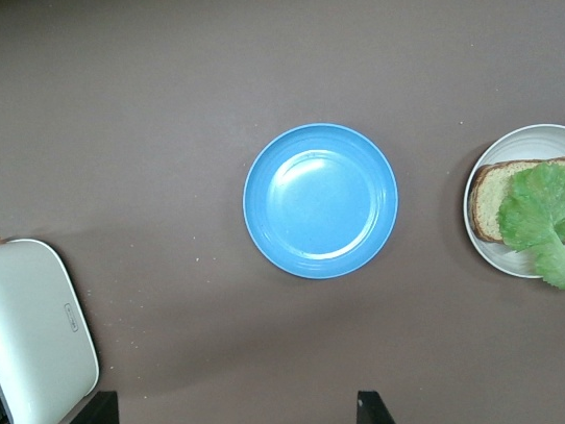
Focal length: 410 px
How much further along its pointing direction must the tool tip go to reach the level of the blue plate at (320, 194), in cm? Close to 37.7 cm.
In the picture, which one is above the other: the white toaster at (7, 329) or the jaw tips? The white toaster at (7, 329) appears above the jaw tips in the picture.
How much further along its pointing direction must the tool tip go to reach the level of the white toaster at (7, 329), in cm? Close to 23.6 cm.
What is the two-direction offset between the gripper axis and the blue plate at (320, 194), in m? The in-plane displacement from the gripper axis to the blue plate at (320, 194) amounts to 0.082 m to the right and 0.098 m up.
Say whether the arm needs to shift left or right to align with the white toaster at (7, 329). Confirmed: left.
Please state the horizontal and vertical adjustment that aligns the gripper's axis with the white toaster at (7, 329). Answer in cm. Shift 24.9 cm to the left and 4.3 cm down.
